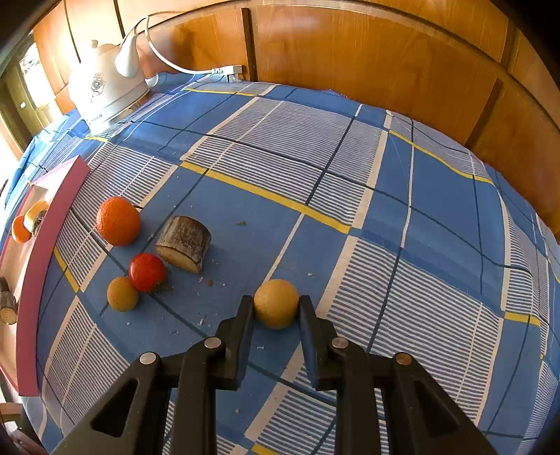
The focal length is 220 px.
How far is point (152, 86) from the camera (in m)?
0.342
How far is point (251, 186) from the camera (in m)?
0.170
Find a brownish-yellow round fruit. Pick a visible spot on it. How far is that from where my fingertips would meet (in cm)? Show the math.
Where the fingertips would meet: at (277, 303), depth ≈ 12.9 cm
Brownish-yellow round fruit: at (277, 297), depth ≈ 10.8 cm
Forward = object depth − fingertip depth = 10.8 − 12.9 = -2.1 cm
Right of the fingertips ≈ 0.0 cm
Down from the fingertips ≈ -0.9 cm
Total distance = √(forward² + right² + down²) = √((-2.1)² + 0.0² + (-0.9)²) = 2.3 cm
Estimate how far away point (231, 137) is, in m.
0.202
